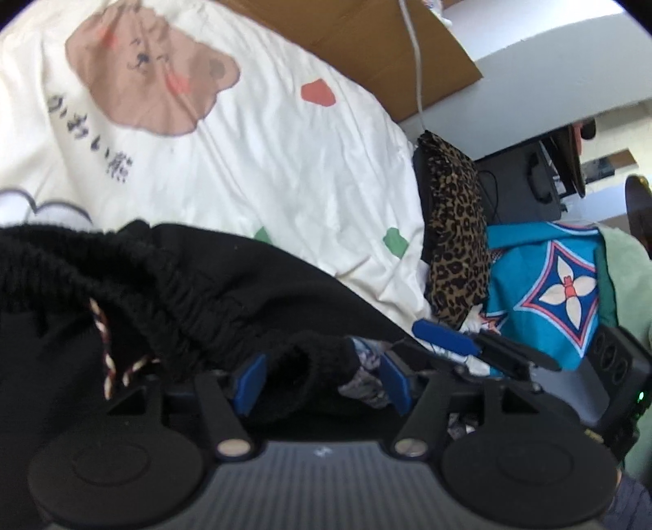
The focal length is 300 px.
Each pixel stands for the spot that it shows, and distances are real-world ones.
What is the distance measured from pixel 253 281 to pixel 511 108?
2.029 feet

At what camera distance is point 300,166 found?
321mm

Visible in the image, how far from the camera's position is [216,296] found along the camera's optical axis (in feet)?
0.606

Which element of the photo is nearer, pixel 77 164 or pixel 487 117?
pixel 77 164

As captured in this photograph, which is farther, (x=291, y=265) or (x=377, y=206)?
(x=377, y=206)

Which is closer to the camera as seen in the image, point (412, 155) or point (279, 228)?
point (279, 228)

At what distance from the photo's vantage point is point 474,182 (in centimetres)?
56.5

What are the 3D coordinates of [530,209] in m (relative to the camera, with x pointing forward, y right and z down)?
(0.833, 0.716, -0.241)

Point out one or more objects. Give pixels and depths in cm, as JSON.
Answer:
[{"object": "shorts", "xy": [252, 281], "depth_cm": 21.2}]

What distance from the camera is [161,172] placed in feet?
0.683

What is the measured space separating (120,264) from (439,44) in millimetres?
552

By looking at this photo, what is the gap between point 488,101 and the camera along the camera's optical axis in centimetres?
45.8

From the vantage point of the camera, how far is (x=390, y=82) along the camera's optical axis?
469 millimetres

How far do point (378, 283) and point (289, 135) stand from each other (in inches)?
8.08

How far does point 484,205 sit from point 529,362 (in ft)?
2.709

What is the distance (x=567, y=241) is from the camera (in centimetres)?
48.7

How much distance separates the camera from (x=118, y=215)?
6.97 inches

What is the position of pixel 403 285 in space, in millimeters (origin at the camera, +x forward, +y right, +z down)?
(391, 108, 7)
